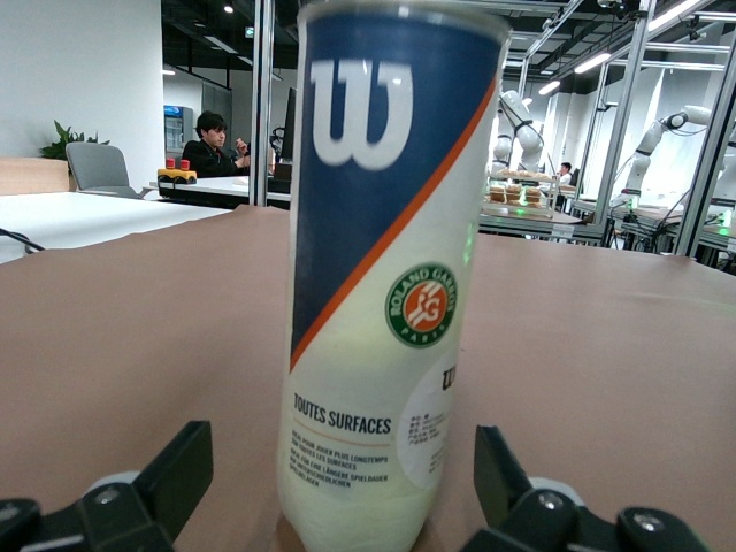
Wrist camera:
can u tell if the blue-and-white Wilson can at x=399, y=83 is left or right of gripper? right
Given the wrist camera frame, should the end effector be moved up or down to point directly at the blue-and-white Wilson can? up
